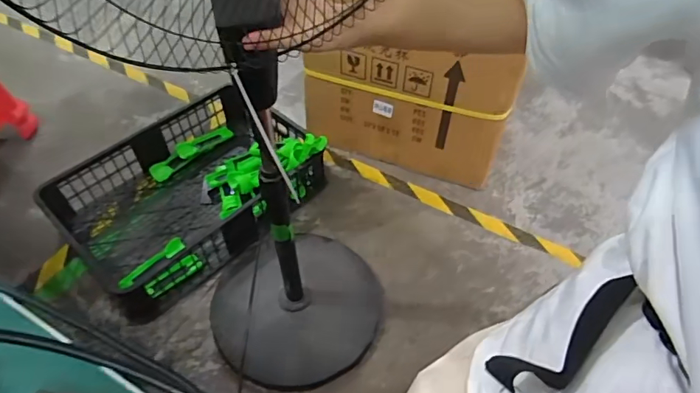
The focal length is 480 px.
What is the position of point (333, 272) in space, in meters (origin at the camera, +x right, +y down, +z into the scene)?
(-0.037, 0.172, 1.080)

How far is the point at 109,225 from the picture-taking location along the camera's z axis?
1.193 meters

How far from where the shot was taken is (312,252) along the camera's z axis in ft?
3.634

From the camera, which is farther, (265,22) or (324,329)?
(324,329)

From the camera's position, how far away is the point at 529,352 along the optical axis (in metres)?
0.334

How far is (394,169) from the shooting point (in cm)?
131.6

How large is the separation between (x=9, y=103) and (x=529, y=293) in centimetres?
142.2

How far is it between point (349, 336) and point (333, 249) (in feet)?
0.692

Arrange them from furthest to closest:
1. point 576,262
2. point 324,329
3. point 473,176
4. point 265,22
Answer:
point 473,176
point 576,262
point 324,329
point 265,22

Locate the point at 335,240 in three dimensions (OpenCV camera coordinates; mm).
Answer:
(-36, 106, 1164)

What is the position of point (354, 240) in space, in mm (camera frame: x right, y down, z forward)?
(11, 108, 1162)

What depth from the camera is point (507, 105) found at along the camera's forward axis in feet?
3.512

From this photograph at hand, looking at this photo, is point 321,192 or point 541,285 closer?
point 541,285

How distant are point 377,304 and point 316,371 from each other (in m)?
0.196

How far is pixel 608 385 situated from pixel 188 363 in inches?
35.14

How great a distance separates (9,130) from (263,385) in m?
1.117

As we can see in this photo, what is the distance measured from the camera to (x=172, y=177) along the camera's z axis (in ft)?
4.277

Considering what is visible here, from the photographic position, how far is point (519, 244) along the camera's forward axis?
1.165 meters

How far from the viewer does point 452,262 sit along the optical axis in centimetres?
112.2

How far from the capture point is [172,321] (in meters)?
1.046

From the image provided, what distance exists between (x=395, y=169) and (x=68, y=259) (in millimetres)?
839

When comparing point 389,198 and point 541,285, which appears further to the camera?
point 389,198

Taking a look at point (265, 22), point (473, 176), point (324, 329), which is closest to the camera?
point (265, 22)
